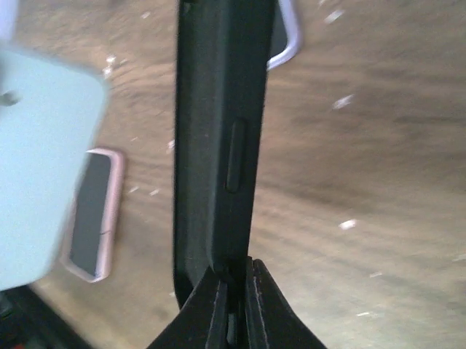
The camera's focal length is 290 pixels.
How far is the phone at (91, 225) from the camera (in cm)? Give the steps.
Actual span ≈ 15.9 cm
Edges: (84, 279), (102, 147)
Apparent span = sqrt((102 - 84)^2 + (279 - 147)^2) = 133 px
Depth = focal length * actual span / apparent span = 290 * 15.9 / 133 = 34.7 cm
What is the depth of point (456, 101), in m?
0.166
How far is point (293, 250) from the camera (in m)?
0.213
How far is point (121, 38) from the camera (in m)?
0.353
